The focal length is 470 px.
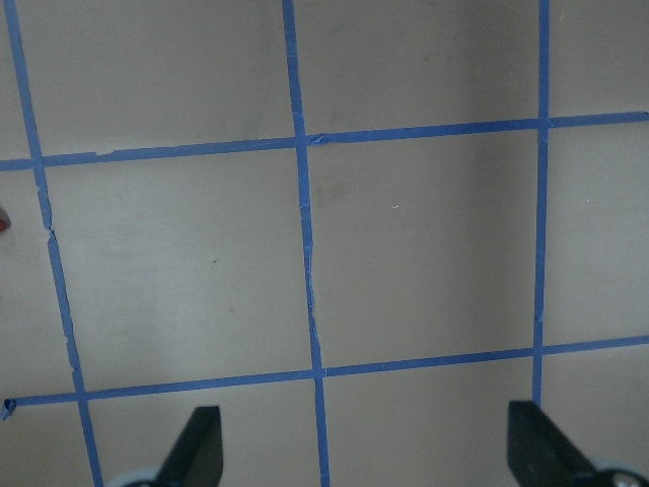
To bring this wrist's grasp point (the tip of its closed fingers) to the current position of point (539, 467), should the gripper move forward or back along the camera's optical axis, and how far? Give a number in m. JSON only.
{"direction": "back", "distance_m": 0.037}

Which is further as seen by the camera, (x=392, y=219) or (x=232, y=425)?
(x=232, y=425)

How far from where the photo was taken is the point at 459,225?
472mm

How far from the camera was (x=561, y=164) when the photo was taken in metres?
0.467

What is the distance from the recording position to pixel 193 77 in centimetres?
42.7

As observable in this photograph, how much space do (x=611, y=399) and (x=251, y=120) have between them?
1.615 feet

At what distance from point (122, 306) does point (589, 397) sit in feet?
1.672

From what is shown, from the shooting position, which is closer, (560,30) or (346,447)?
(560,30)

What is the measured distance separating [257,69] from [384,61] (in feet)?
0.387

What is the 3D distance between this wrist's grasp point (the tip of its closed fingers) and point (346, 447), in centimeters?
39.1

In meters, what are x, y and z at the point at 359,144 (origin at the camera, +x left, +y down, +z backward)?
(-0.032, -0.096, -0.449)

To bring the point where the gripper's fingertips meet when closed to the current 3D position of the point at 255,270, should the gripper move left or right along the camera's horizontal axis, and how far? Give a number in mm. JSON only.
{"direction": "left", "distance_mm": 83}

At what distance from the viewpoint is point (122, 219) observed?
0.448 meters

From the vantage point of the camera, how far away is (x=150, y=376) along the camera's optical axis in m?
0.482

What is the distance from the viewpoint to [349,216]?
463 mm

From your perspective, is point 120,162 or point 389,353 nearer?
point 120,162

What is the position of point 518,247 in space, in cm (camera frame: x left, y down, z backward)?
(-19.7, 0.2, -48.1)

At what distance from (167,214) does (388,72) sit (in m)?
0.248

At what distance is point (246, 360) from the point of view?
0.486 metres

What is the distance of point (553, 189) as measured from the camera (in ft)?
1.546

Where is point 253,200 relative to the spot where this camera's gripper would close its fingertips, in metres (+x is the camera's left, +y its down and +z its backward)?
(0.082, -0.101, -0.293)

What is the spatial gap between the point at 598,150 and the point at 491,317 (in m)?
0.197

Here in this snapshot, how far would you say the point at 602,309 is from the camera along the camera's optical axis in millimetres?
502

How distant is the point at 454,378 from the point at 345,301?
0.149 metres

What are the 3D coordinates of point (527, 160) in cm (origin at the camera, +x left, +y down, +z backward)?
(-19.9, -8.3, -46.3)
